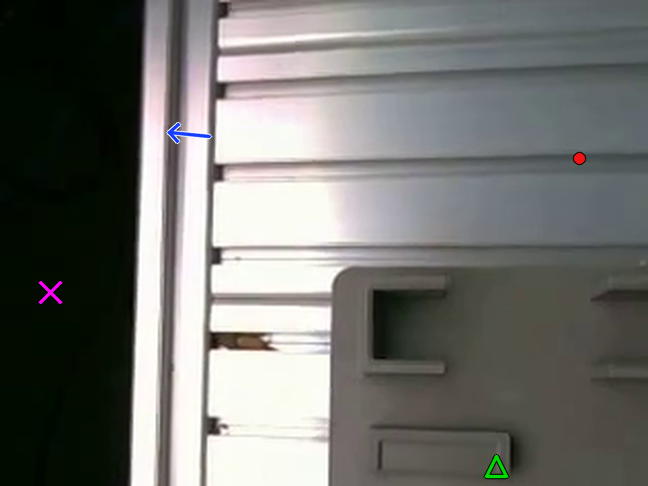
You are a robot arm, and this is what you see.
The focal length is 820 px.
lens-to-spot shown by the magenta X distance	44.2 in.
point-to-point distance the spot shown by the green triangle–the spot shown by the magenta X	36.0 in.
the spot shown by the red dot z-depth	14.5 in.
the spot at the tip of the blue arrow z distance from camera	15.1 in.
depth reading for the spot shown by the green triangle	13.0 in.
